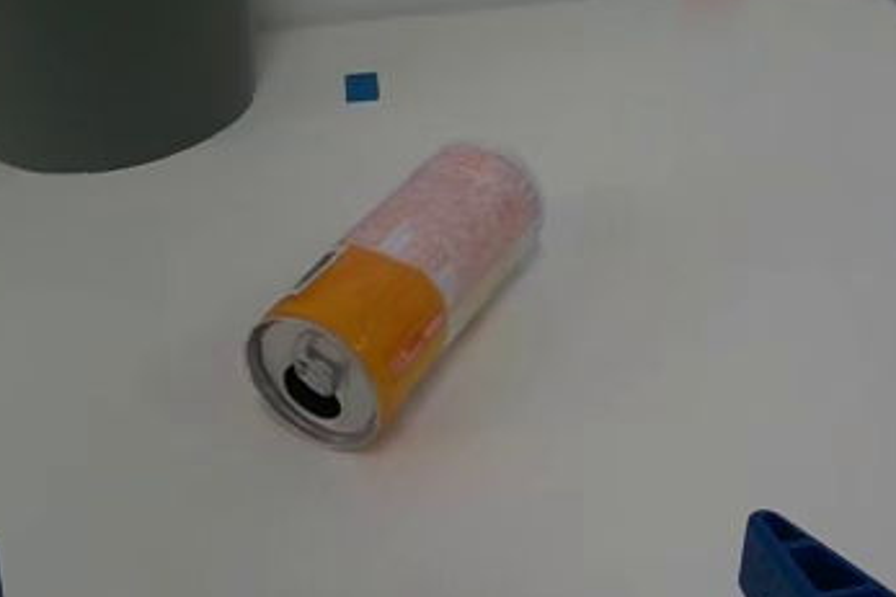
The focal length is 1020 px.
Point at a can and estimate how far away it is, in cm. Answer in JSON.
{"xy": [362, 329], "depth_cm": 31.7}
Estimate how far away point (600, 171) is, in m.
0.474
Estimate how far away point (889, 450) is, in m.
0.317
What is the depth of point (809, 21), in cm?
59.8
